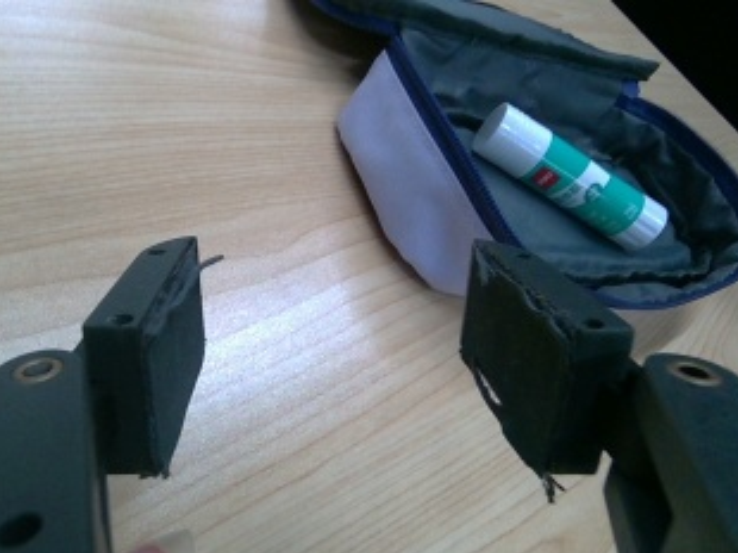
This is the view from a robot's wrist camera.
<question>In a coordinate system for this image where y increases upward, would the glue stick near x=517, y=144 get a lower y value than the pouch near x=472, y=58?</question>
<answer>yes</answer>
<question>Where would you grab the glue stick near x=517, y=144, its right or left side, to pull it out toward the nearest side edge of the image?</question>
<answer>right</answer>
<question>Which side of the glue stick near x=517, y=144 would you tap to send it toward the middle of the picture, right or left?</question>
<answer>right</answer>
